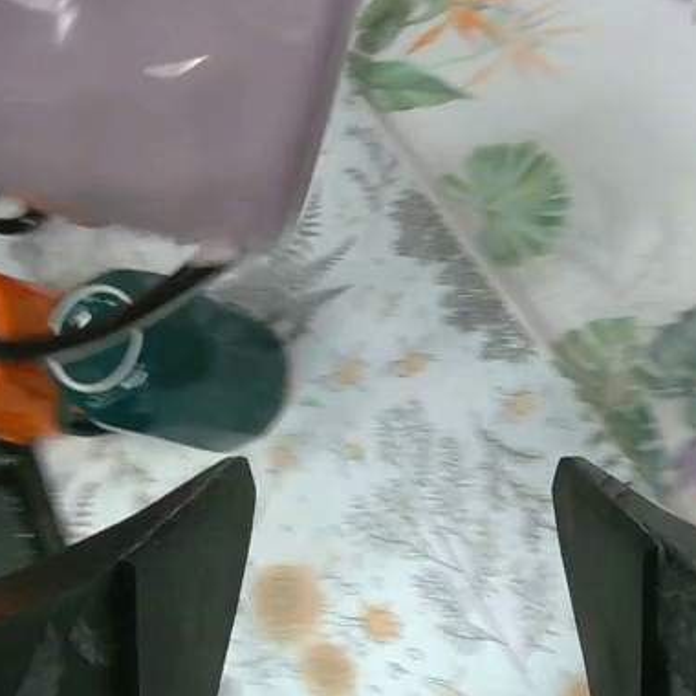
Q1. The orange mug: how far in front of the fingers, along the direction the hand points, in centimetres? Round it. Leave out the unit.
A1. 15

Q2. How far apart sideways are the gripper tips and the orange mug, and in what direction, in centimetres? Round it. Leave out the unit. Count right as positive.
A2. -21

